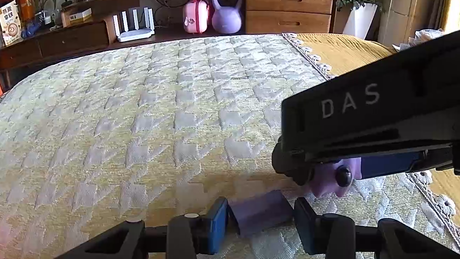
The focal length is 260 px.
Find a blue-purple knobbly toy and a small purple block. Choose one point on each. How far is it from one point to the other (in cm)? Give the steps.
Blue-purple knobbly toy: pixel (331, 178), depth ≈ 14.5 cm
Small purple block: pixel (256, 214), depth ≈ 14.2 cm
Difference in the image plane ≈ 4.6 cm
Depth difference = 14.5 − 14.2 = 0.3 cm
Total distance = √(difference in the image plane² + depth difference²) = √(4.6² + 0.3²) = 4.6 cm
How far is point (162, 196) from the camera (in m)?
0.17
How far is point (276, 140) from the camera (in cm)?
22.5
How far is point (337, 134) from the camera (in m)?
0.08
